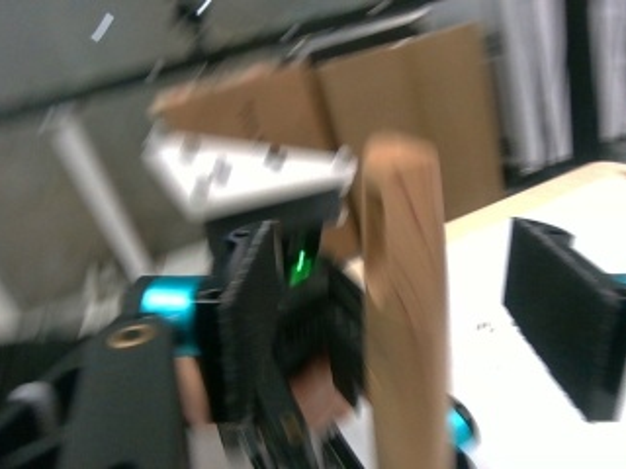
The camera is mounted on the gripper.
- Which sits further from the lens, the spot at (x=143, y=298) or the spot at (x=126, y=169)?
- The spot at (x=126, y=169).
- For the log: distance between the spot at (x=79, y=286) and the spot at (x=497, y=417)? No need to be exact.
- 252 cm.
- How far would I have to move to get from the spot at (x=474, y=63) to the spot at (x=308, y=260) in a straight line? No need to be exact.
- 188 cm.
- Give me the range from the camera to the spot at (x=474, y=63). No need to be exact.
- 177 cm.
